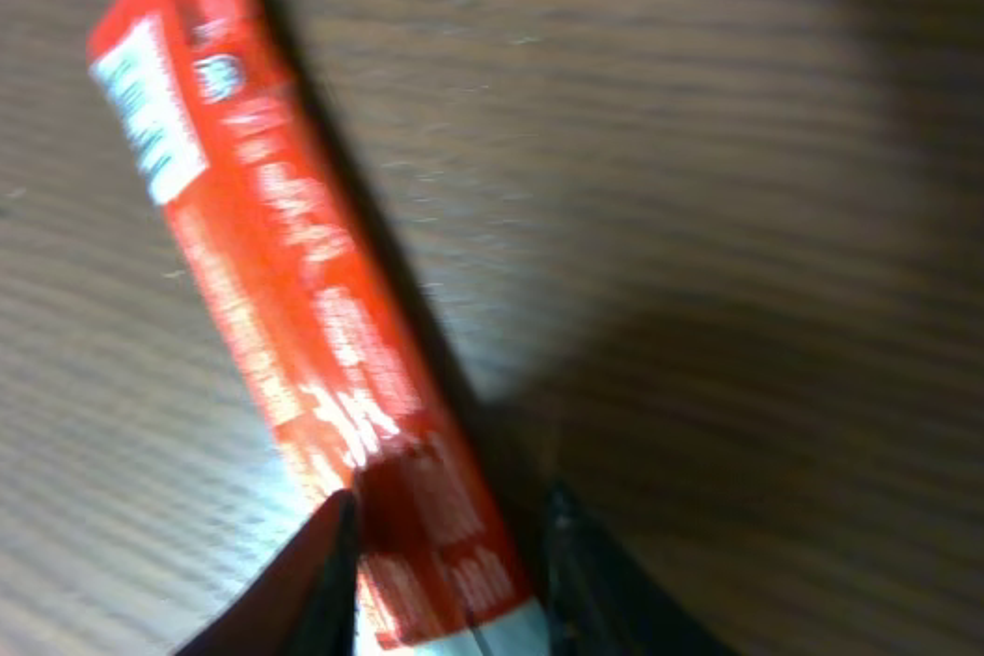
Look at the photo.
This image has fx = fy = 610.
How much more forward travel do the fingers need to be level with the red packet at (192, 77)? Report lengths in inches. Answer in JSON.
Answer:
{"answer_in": 1.1}
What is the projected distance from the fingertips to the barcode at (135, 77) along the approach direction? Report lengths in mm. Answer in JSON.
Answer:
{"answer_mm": 31}
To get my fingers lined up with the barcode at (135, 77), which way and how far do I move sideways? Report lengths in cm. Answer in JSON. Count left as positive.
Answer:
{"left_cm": 4.9}
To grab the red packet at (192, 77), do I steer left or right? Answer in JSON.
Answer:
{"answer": "left"}
